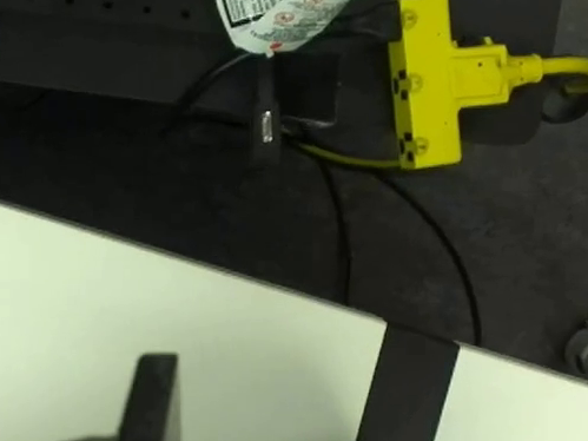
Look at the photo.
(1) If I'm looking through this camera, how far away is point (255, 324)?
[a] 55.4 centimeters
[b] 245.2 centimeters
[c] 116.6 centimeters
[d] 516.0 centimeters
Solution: a
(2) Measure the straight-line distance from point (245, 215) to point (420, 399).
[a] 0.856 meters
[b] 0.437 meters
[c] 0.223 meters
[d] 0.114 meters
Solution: a
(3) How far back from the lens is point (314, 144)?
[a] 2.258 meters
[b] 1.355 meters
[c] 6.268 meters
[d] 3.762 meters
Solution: b
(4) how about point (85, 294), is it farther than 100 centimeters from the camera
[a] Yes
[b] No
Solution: b
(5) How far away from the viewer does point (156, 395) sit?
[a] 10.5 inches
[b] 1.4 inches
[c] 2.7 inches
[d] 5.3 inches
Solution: d
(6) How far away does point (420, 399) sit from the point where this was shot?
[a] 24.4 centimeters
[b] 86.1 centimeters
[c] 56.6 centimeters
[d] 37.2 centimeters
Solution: c
